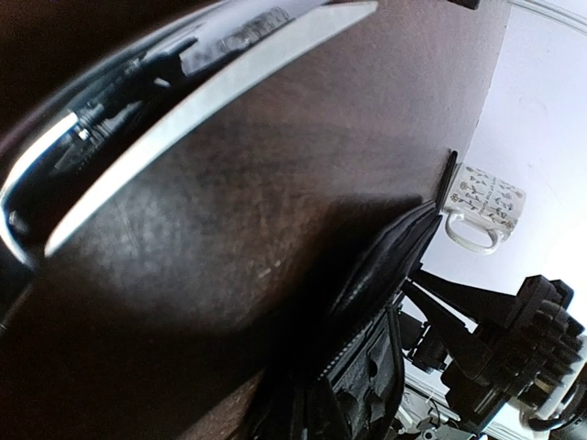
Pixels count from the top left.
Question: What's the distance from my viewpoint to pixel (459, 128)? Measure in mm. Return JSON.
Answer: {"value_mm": 277}

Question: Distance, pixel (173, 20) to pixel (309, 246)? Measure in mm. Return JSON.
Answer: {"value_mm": 66}

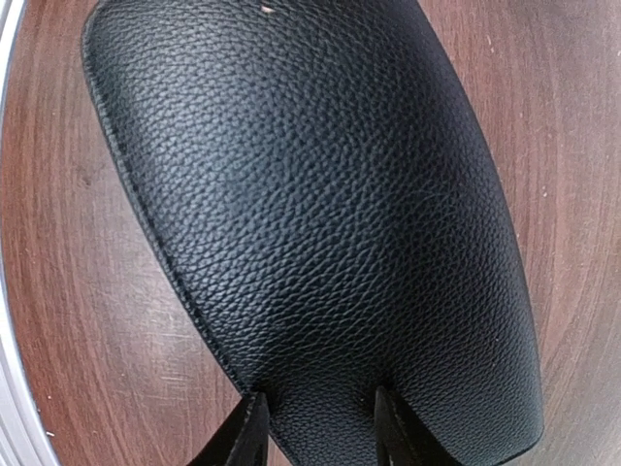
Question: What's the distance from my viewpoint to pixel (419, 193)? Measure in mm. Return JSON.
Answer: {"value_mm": 82}

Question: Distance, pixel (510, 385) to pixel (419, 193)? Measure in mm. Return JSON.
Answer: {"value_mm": 81}

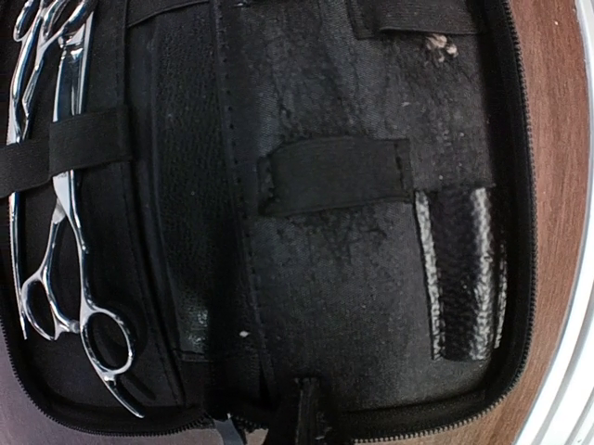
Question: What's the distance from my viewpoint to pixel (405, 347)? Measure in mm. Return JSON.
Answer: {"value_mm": 89}

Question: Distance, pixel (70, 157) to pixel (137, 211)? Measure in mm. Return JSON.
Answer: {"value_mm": 32}

